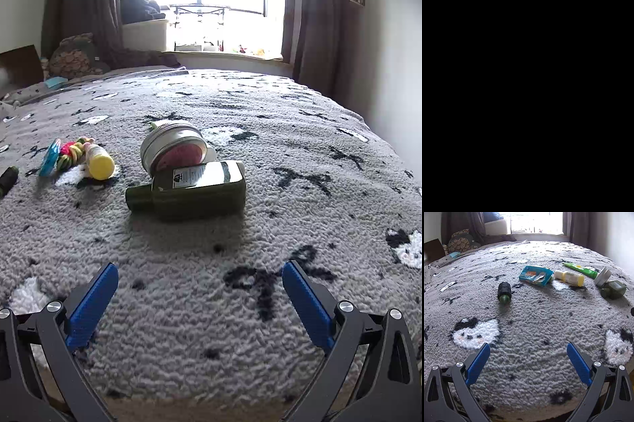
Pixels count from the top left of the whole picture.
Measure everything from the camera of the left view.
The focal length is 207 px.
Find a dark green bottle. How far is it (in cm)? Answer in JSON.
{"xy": [192, 191], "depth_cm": 16.6}
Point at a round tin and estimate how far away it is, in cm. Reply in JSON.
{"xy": [176, 148], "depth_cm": 18.2}
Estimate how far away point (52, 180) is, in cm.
22.7
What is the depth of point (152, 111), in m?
0.40
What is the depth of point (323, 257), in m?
0.14
